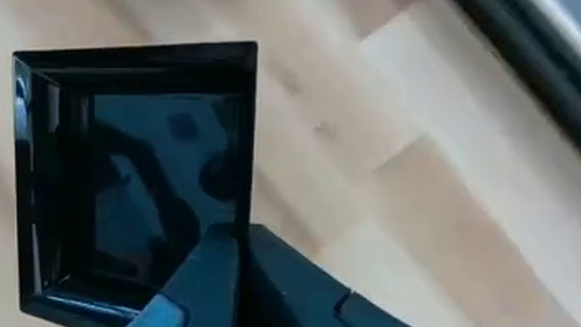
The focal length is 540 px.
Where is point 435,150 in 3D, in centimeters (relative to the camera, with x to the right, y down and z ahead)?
(6.8, -0.6, 27.6)

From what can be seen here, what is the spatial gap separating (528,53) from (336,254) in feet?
0.43

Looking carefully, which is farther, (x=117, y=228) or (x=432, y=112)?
(x=432, y=112)

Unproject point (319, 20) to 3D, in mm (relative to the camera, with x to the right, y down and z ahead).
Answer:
(13, -72, 276)

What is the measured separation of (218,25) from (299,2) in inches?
1.68

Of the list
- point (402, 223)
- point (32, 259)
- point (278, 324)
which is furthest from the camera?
point (402, 223)

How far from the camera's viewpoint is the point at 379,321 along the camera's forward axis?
7.1 centimetres

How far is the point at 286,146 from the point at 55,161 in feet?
0.51

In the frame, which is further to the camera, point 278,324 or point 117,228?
point 117,228

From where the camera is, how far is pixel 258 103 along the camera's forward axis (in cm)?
26.7

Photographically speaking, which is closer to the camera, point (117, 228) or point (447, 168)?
point (117, 228)

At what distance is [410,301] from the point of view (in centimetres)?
26.6

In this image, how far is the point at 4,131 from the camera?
24.8cm

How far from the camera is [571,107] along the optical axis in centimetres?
27.3

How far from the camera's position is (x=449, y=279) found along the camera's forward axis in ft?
0.88

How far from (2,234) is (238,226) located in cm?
19.2

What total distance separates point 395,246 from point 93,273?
0.557 feet

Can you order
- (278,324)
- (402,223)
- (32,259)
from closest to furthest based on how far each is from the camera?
(278,324) < (32,259) < (402,223)

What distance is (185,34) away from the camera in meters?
0.27

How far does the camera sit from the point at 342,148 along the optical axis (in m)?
0.27

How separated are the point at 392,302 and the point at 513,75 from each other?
126 mm

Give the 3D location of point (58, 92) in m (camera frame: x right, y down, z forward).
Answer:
(-0.055, -0.017, 0.121)

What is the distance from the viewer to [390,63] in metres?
0.28
